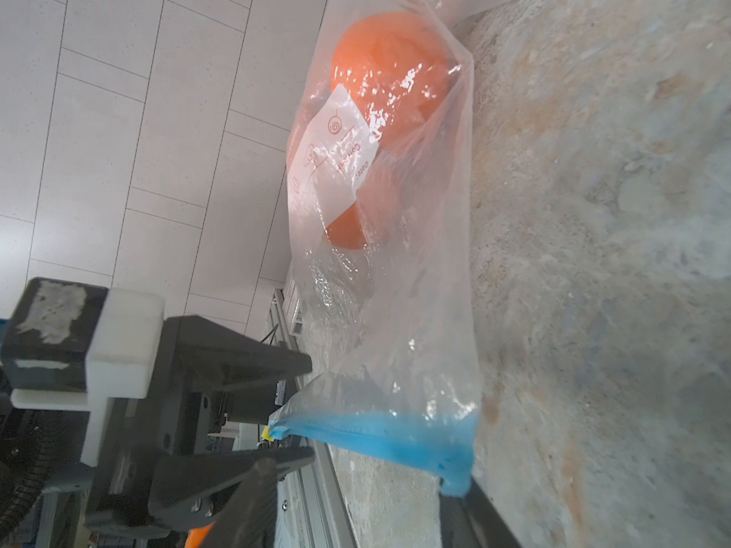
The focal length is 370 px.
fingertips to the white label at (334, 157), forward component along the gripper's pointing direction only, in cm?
The white label at (334, 157): 19.8 centimeters.

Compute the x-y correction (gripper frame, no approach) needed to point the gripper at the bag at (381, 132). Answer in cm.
Go 1.1 centimeters right and 4.6 centimeters up.

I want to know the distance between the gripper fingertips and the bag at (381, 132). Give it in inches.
Close to 7.6 inches.

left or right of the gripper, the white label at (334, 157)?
For the white label at (334, 157), it's left.

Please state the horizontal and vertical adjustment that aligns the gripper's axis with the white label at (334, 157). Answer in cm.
You'd move 2.1 centimeters left and 2.8 centimeters up.

